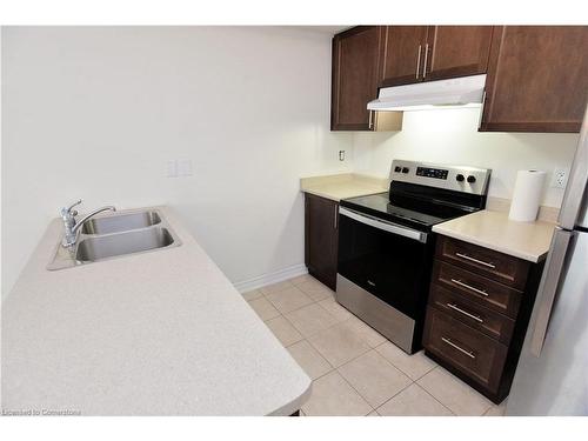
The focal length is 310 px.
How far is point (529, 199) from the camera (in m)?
1.68
